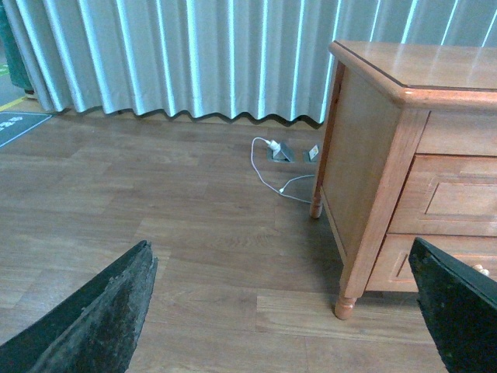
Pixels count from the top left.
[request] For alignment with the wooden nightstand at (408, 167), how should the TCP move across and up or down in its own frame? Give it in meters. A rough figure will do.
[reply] The sideways and vertical offset from the gripper's axis to the wooden nightstand at (408, 167) is 0.22 m right and 0.13 m down.
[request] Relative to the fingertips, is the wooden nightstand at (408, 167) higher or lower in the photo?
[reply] The wooden nightstand at (408, 167) is higher in the photo.
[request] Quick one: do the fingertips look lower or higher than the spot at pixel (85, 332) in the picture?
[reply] In the picture, the fingertips appear higher than the spot at pixel (85, 332).
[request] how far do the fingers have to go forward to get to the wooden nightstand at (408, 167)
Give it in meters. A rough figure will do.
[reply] 0.33 m more.
